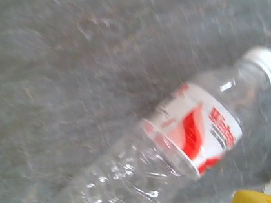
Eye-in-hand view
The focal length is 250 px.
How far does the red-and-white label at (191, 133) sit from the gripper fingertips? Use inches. 4.3 inches
